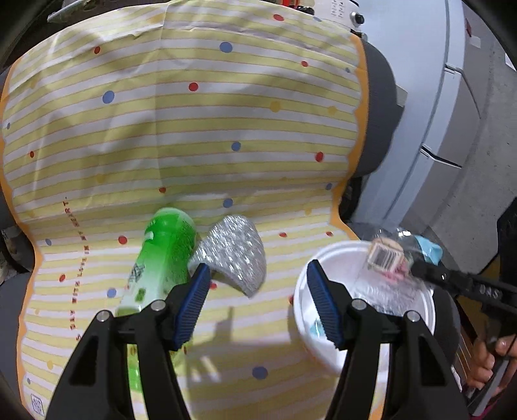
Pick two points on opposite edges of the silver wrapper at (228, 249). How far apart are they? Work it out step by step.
Real size ≈ 8.3 cm
Opposite edges: (201, 239), (266, 264)
Size in the image = √((266 - 201)² + (264 - 239)²) = 70 px
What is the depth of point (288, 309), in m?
0.21
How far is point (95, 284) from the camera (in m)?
0.18
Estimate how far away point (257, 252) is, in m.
0.24
